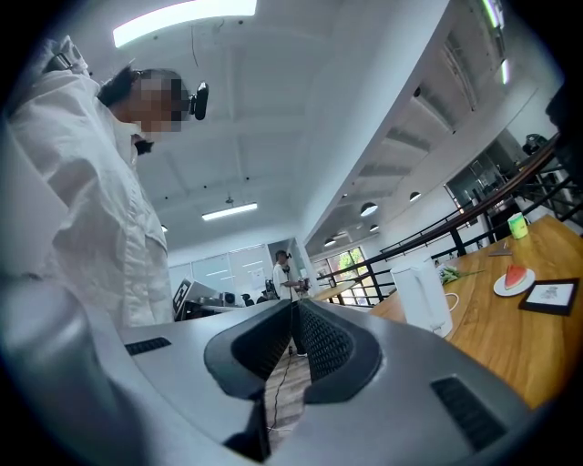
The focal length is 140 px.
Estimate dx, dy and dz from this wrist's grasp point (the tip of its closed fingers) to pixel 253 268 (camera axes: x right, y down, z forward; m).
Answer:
(-1.032, 0.929, 3.444)

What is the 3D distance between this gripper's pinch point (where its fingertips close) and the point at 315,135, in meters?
2.795

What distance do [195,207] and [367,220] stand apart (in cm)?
669.9

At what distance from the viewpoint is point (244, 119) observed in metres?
1.954

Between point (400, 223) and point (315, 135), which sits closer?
point (315, 135)

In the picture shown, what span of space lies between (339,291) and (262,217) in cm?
300.3

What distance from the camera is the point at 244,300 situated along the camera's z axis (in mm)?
2937

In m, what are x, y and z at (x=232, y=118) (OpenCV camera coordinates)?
(-1.025, -1.942, 1.861)

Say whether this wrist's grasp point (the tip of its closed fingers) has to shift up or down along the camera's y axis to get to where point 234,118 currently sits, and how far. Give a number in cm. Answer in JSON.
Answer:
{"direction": "up", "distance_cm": 200.2}

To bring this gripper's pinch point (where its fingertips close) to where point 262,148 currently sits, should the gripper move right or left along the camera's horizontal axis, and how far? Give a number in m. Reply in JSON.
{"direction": "left", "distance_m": 0.620}

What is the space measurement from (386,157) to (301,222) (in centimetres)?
341.0

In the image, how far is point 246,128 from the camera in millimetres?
2124

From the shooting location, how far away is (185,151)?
2007 millimetres

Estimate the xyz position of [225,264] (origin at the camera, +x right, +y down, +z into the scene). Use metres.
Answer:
(-1.806, 0.889, 3.445)

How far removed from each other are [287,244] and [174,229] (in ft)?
11.739

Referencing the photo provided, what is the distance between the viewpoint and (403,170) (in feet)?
13.851

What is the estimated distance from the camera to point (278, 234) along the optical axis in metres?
3.962

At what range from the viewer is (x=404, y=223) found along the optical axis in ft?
15.542

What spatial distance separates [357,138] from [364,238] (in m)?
5.448

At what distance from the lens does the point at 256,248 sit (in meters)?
3.750

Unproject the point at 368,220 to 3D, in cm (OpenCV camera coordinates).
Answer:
(354.3, -50.5, 592.5)

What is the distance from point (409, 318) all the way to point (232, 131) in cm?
310.8

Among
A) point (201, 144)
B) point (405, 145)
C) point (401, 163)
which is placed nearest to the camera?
point (201, 144)

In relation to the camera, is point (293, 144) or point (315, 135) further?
point (293, 144)

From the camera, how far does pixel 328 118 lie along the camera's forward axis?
5.747ft

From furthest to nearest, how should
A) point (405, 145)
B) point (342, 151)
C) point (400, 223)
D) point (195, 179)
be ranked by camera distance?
point (400, 223), point (405, 145), point (195, 179), point (342, 151)

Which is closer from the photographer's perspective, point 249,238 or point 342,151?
point 342,151
